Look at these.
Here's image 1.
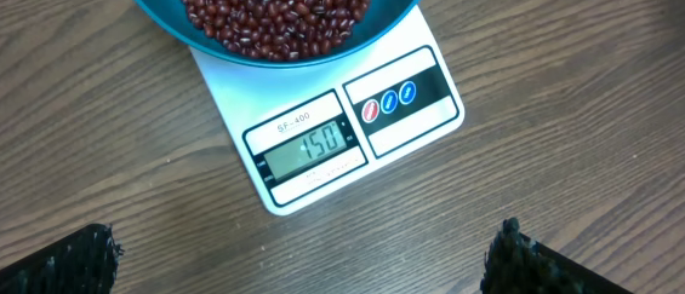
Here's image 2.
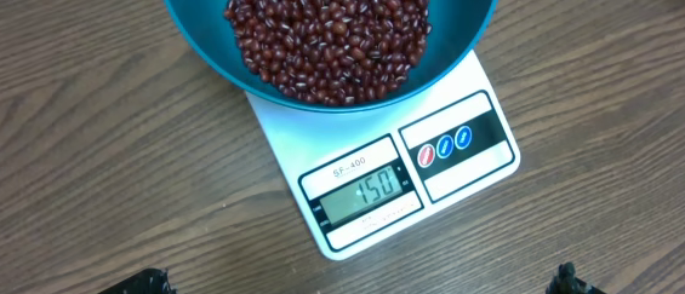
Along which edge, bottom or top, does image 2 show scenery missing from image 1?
top

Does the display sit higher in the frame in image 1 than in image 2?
yes

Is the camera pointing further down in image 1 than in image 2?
yes

